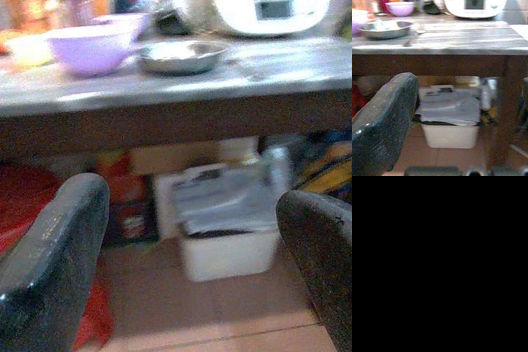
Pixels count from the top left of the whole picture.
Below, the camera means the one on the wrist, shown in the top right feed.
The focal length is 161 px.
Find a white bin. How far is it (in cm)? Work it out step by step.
Location: (449, 133)
Opposite edges: (424, 135), (476, 137)
Size in pixels = √((476 - 424)² + (137 - 135)²) = 52 px
True size ≈ 29.6 cm
Depth = focal length × true size / size in pixels = 161 × 29.6 / 52 = 91.6 cm
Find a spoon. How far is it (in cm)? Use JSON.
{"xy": [410, 38], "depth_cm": 46.8}
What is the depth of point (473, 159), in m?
0.888
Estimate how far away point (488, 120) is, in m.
1.029
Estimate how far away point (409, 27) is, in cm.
49.0
